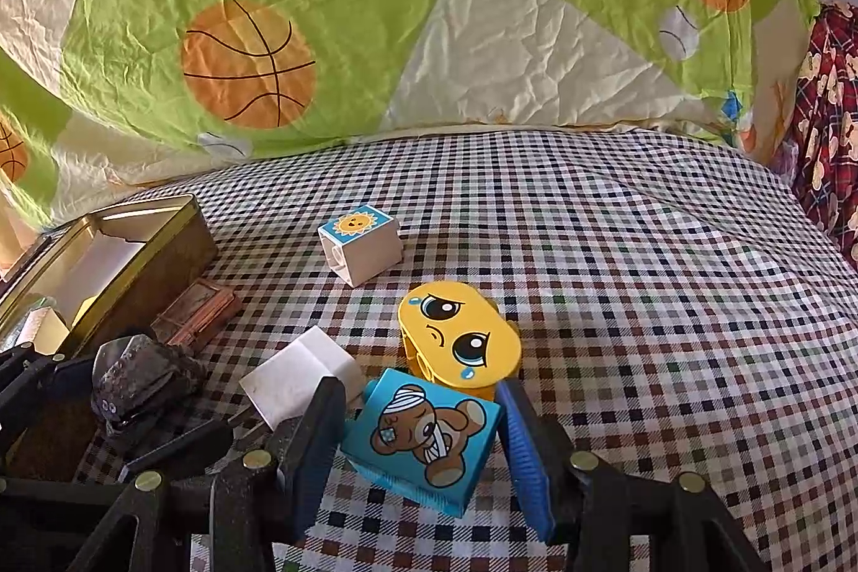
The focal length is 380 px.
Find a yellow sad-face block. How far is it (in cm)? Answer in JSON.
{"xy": [460, 343], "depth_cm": 14.6}
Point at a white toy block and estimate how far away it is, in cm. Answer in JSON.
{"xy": [363, 245], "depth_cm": 21.8}
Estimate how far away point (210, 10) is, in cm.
27.5
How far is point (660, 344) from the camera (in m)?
0.17
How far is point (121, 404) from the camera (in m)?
0.12
